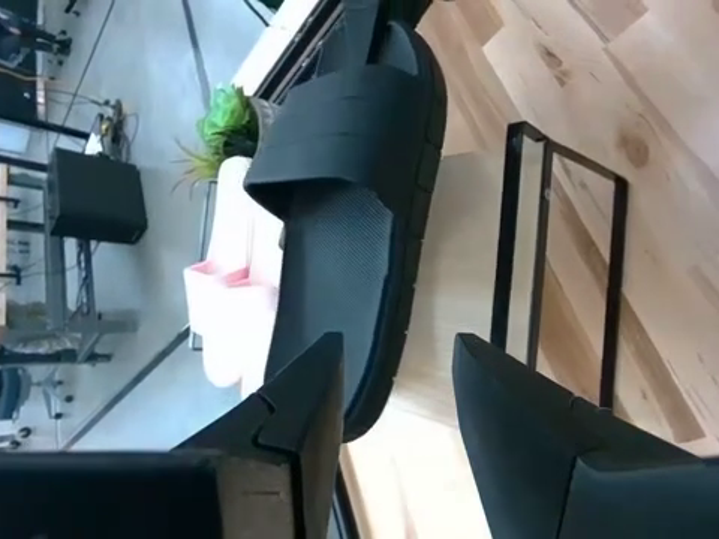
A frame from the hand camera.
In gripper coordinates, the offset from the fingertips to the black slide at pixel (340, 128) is 2.1 centimeters left, 4.2 centimeters up and 14.4 centimeters forward.
